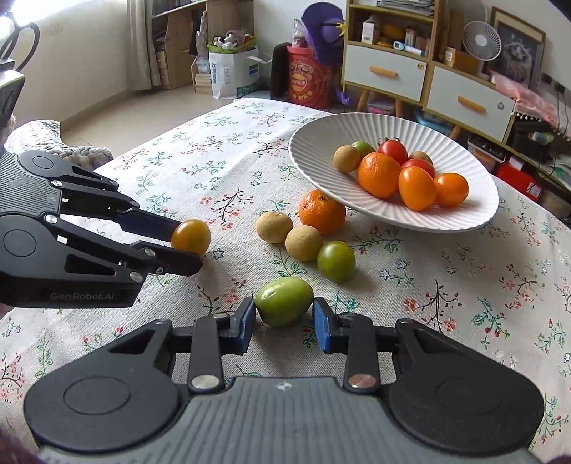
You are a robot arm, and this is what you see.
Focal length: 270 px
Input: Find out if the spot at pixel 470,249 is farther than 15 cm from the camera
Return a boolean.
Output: true
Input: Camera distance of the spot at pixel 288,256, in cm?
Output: Roughly 20.0 cm from the viewpoint.
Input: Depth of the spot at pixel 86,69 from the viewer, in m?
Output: The camera is 1.317 m from the spot at pixel 86,69.
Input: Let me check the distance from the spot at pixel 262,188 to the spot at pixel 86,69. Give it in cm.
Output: Roughly 228.2 cm in a straight line.
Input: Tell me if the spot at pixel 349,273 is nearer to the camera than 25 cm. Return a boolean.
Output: true
